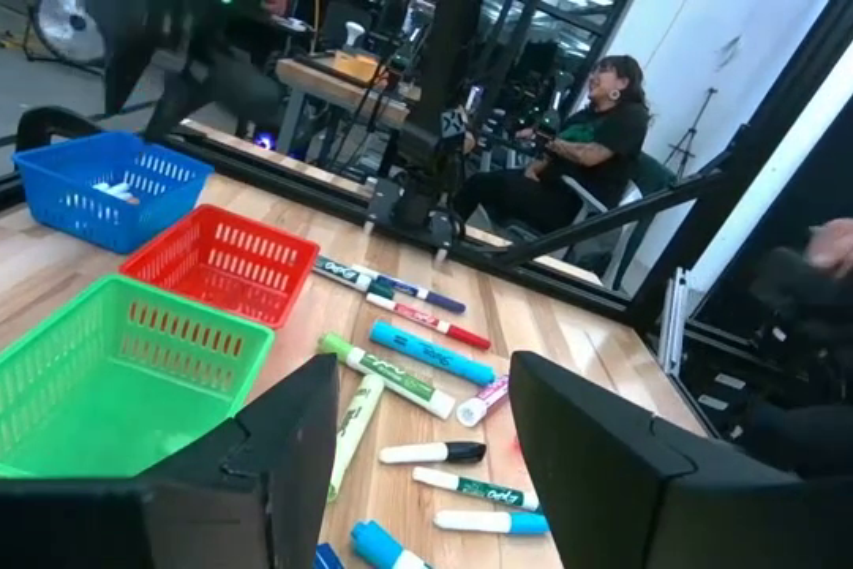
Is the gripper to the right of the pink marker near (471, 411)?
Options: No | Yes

No

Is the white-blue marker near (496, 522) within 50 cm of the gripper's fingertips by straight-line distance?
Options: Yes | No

Yes

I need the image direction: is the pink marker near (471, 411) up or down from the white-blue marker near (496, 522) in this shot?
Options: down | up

up

